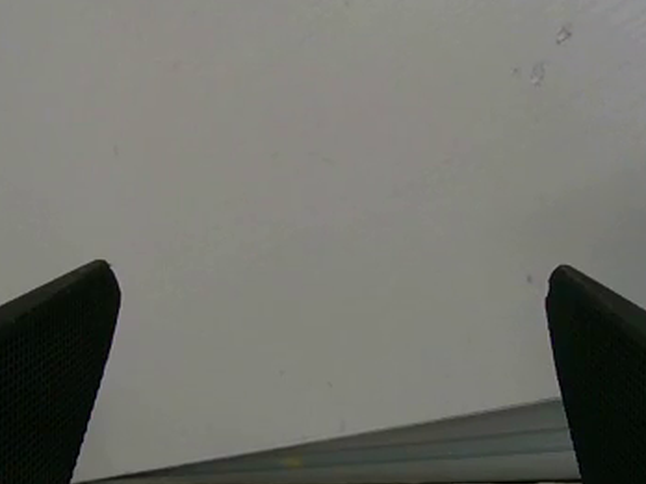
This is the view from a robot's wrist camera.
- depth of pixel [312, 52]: 30 centimetres.
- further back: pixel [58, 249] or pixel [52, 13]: Pixel [58, 249].
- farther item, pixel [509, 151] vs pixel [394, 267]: Pixel [394, 267].
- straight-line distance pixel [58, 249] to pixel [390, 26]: 41 centimetres.
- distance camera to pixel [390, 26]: 26 centimetres.
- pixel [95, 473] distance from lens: 65 centimetres.
